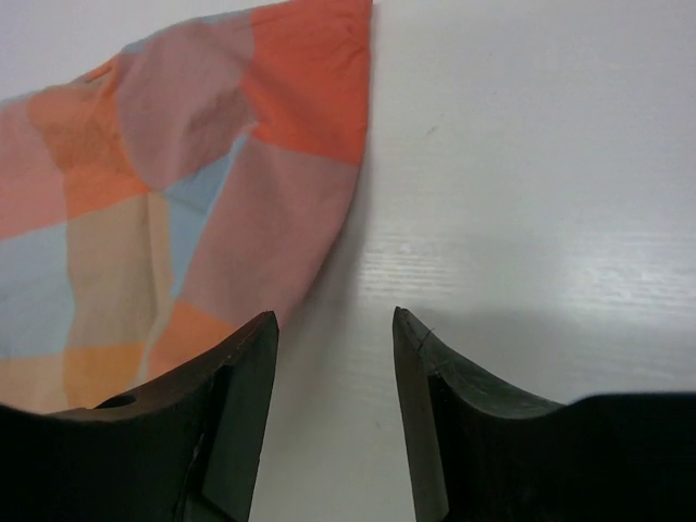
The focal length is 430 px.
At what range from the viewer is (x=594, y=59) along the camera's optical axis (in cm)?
19.7

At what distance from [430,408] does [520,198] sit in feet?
0.498

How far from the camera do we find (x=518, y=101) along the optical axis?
0.685 feet

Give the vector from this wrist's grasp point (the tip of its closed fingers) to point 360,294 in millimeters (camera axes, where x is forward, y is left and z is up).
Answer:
(84, -11, 3)

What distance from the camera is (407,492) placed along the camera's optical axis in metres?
0.221

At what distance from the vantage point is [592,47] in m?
0.198

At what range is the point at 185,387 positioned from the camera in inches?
3.22

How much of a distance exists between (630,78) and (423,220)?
112 mm

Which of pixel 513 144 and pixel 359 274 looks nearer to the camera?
pixel 513 144

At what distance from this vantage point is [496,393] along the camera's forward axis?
77 millimetres

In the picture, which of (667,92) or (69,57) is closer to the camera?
(667,92)

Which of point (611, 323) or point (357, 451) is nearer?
point (611, 323)

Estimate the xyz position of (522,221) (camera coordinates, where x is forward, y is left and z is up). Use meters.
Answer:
(0.205, -0.083, 0.021)

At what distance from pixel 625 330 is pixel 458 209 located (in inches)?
3.64

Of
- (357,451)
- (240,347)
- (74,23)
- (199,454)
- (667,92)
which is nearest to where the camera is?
(199,454)

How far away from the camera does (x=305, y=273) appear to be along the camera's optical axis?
0.221 m

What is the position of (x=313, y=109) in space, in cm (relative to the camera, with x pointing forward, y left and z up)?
(23.7, 2.0, 8.5)

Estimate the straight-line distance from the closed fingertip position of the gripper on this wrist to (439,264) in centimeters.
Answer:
8.9

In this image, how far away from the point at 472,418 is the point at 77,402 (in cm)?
32.9

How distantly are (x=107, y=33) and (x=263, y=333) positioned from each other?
1.066ft

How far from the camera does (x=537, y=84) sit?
0.676ft

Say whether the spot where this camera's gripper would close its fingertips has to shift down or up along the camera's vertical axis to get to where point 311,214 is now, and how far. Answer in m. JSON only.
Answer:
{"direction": "up", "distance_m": 0.045}

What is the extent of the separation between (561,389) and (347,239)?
129 mm

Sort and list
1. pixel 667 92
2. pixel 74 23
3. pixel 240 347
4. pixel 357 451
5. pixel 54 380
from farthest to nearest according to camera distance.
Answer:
pixel 74 23 > pixel 54 380 > pixel 357 451 > pixel 667 92 > pixel 240 347

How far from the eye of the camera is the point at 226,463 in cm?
8.8

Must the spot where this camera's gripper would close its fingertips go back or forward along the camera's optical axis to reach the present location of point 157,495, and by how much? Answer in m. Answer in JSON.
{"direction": "back", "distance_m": 0.087}

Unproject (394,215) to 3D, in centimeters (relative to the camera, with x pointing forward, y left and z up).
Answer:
(23.0, -2.4, 2.6)
